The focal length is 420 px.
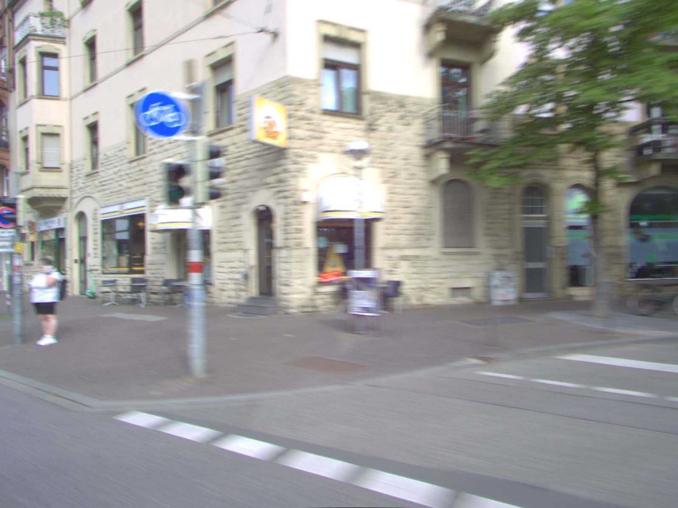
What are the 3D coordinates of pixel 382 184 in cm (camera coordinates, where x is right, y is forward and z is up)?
(122, 1165, 187)

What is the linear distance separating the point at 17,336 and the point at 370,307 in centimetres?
699

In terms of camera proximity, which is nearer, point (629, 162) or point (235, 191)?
point (235, 191)

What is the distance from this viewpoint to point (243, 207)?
39.1 feet

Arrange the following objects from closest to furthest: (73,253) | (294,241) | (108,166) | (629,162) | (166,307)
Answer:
(294,241) < (166,307) < (629,162) < (108,166) < (73,253)

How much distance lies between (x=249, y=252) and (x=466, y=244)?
21.3 feet

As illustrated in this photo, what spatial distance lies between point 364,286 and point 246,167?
562 cm

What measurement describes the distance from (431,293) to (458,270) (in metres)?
1.10

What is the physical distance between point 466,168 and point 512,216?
2.09 metres

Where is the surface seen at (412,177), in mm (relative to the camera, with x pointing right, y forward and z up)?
(2153, 11990, 2134)

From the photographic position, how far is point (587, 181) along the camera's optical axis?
1332 centimetres

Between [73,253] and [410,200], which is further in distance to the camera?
[73,253]

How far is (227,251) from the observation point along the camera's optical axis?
12281 millimetres

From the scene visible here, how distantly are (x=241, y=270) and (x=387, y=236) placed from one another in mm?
4214

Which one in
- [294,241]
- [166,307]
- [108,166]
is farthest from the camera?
[108,166]

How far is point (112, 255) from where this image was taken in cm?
1774

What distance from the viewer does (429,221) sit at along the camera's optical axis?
39.6 ft

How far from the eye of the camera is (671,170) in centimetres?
1368

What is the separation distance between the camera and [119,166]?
16.6m

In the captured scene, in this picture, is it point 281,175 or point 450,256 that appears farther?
point 450,256

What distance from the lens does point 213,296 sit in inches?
500

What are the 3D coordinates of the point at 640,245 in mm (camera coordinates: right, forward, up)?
(10189, 13606, 271)

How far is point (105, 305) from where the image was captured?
14.1 meters
